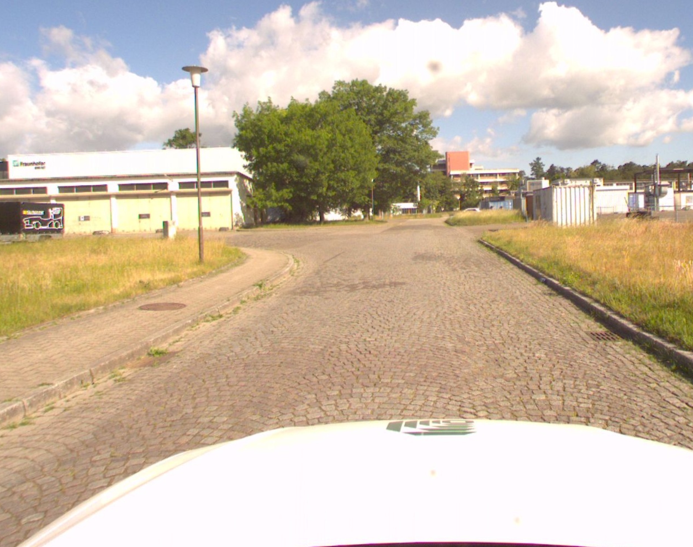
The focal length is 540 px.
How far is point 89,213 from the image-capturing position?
56182 millimetres

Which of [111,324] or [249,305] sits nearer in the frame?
[111,324]

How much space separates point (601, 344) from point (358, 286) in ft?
19.0

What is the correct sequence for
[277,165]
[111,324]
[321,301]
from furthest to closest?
[277,165]
[321,301]
[111,324]

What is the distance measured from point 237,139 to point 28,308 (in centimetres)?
5033

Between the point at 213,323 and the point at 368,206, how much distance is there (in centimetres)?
5925

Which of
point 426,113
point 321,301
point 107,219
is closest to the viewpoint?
point 321,301

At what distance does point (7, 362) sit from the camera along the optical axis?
648 centimetres

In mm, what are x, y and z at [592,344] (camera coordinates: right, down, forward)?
(2846, 806, 5939)

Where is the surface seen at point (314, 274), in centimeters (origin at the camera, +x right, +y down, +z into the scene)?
(-74, -3, 1414)

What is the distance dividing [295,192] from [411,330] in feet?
153

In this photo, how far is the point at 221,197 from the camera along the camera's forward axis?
5411 cm

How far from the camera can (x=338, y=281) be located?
12068 mm

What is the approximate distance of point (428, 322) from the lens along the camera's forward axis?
24.1 ft

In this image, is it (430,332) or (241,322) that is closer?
(430,332)

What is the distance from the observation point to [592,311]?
25.2ft

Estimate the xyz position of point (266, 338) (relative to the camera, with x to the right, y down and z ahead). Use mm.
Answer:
(-930, 766, 6936)

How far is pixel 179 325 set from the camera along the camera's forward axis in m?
8.16

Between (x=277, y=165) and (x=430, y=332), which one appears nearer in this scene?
(x=430, y=332)

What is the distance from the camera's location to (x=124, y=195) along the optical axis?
55.3m

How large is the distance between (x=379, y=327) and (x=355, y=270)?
7169 mm

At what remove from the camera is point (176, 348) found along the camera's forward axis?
726 cm

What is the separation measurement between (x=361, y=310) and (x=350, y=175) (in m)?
44.6
